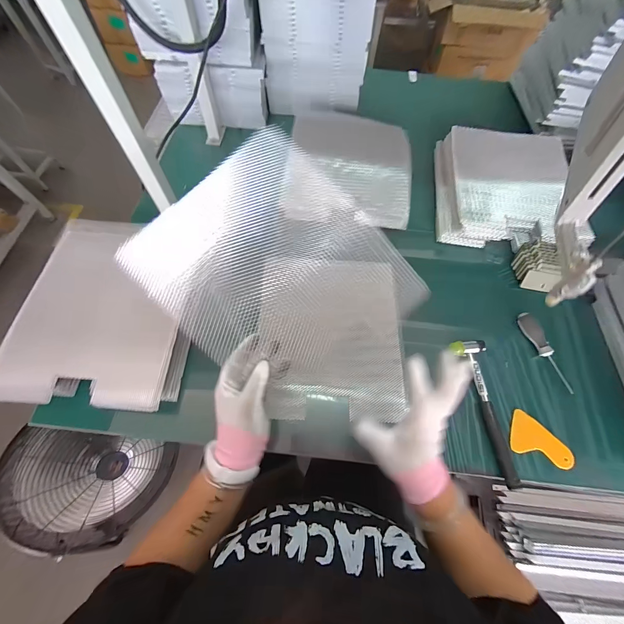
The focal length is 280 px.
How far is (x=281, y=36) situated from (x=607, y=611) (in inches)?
51.77

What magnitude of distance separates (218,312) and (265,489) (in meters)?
0.501

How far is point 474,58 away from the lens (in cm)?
168.4

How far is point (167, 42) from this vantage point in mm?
567

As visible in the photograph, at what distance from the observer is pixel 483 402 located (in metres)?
0.489

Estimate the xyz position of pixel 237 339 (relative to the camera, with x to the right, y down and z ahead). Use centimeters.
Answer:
(-9.3, 3.5, 35.3)

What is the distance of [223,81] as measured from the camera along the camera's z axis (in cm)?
66.1

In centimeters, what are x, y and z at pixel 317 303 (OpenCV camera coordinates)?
(0.7, -1.1, 37.2)

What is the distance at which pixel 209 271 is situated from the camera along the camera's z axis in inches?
13.83

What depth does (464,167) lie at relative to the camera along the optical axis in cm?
73.9

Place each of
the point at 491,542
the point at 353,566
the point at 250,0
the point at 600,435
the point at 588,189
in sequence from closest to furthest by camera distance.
1. the point at 588,189
2. the point at 353,566
3. the point at 491,542
4. the point at 600,435
5. the point at 250,0

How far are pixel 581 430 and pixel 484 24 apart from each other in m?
2.182

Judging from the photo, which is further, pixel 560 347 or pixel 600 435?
pixel 560 347

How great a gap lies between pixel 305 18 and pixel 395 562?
0.963m

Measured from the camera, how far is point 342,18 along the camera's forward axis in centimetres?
62.1

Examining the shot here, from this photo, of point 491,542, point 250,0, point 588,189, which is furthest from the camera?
point 250,0

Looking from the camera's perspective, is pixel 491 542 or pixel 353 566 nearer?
pixel 353 566

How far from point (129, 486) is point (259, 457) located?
781 millimetres

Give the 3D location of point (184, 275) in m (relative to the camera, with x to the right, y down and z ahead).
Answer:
(-0.160, -0.046, 0.352)

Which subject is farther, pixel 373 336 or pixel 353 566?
pixel 373 336

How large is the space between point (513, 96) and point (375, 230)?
102.8 centimetres

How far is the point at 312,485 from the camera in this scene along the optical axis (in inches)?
26.45

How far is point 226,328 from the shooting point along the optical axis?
351mm
